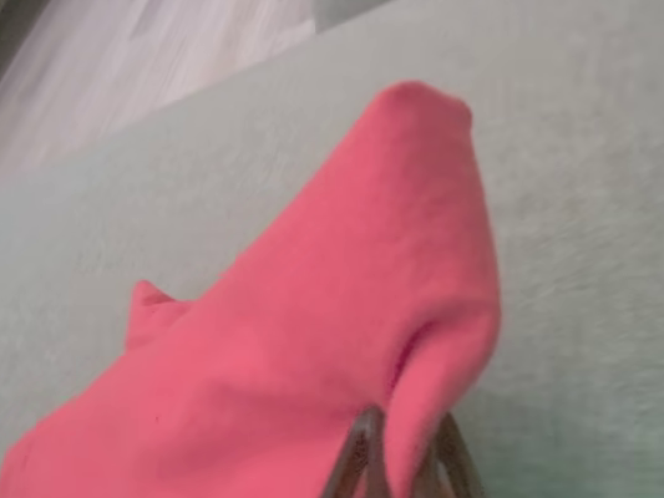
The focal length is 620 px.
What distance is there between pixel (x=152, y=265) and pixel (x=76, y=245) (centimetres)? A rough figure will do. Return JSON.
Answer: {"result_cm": 9}
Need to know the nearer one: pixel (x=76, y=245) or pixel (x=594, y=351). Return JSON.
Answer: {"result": "pixel (x=594, y=351)"}
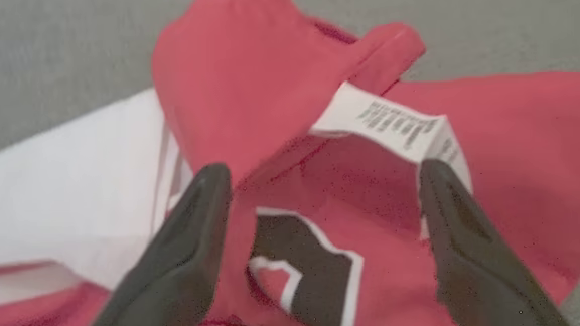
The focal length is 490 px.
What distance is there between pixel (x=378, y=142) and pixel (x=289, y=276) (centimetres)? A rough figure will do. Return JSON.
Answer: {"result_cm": 4}
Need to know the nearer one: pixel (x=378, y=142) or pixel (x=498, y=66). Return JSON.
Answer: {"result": "pixel (x=378, y=142)"}
